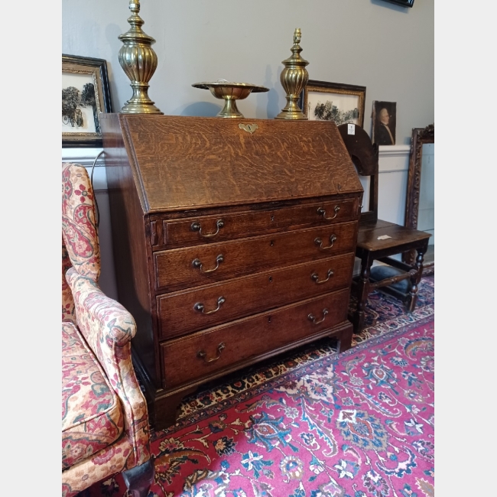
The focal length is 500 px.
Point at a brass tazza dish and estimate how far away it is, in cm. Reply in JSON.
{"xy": [230, 94], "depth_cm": 188.0}
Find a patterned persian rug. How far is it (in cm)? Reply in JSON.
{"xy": [312, 420], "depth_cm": 187.5}
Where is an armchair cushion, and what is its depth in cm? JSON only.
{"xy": [85, 401], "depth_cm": 137.2}
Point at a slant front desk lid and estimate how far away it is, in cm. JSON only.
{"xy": [232, 160], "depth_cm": 176.7}
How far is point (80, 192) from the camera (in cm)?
166.8
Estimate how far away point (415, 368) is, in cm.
220.3
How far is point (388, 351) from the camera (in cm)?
232.2
